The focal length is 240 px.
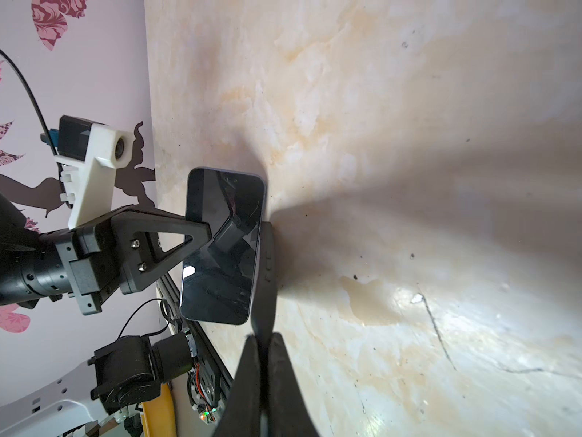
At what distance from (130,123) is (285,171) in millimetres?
539

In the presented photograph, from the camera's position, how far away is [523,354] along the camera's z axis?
0.113 m

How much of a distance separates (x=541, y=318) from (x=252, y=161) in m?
0.205

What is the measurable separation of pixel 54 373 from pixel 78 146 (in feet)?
2.344

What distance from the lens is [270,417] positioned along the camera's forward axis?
0.063m

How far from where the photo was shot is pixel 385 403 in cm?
16.4

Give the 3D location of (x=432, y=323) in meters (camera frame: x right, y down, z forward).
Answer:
(0.070, 0.050, 0.136)

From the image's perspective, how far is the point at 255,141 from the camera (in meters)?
0.228

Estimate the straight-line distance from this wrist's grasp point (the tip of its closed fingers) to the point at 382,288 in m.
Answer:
0.087

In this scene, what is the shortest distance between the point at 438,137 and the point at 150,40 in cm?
55.3

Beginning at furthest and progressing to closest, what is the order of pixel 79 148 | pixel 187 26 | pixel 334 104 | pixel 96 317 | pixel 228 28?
pixel 96 317
pixel 187 26
pixel 228 28
pixel 79 148
pixel 334 104

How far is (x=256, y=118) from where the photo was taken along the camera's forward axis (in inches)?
8.68

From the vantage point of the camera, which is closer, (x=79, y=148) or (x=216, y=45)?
(x=79, y=148)

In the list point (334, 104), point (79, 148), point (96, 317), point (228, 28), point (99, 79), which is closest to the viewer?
point (334, 104)

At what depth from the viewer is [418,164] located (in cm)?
12.9

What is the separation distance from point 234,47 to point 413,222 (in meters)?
0.223

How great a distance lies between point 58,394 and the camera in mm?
308

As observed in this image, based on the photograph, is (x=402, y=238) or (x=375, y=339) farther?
(x=375, y=339)

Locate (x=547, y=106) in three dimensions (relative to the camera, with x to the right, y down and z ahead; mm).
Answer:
(90, -37, 96)

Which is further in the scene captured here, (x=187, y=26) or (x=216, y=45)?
(x=187, y=26)

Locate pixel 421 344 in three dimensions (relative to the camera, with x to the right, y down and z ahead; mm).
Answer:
(68, 62, 142)

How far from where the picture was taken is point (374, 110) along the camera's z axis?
14.1 cm

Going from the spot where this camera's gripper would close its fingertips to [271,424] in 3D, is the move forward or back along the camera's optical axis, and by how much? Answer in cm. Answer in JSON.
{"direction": "back", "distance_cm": 3.5}

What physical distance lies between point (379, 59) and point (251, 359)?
0.147 metres

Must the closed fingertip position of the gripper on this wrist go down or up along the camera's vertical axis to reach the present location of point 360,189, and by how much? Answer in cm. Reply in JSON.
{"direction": "up", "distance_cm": 6.3}

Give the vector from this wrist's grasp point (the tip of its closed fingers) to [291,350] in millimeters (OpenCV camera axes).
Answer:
(11, 66, 135)

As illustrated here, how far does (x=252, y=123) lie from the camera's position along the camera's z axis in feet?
0.743
